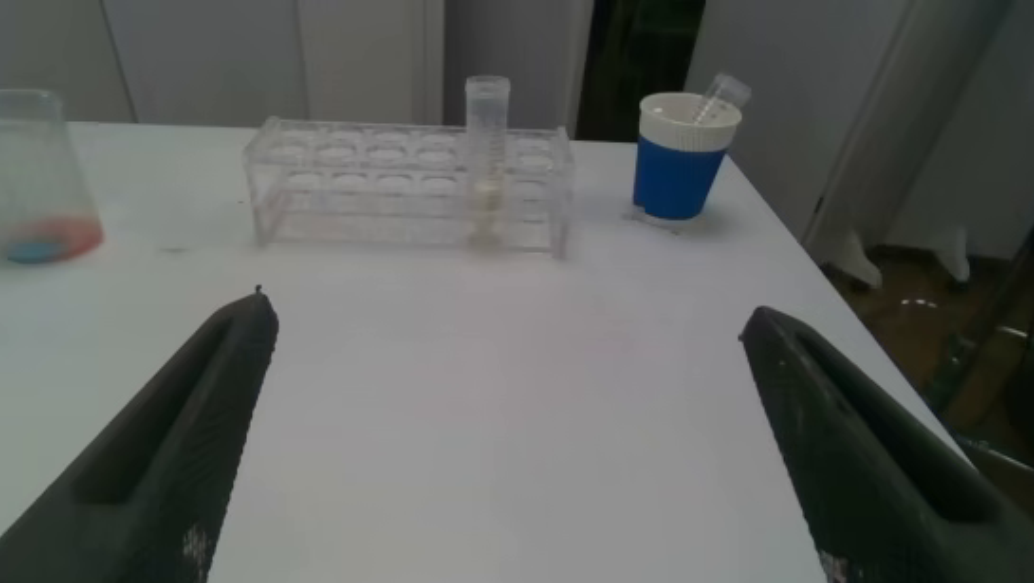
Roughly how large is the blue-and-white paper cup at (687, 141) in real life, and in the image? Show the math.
Actual size ~ 10.3 cm
Edges: (682, 218), (691, 93)
Apparent size = sqrt((691 - 682)**2 + (218 - 93)**2) = 125 px
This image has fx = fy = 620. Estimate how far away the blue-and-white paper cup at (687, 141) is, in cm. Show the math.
Depth = focal length * actual size / apparent size = 620 * 10.3 / 125 = 51.1 cm
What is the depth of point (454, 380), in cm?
36.6
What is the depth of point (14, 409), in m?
0.339
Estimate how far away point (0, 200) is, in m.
0.415
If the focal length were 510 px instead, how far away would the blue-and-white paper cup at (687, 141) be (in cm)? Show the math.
Depth = focal length * actual size / apparent size = 510 * 10.3 / 125 = 42.0 cm
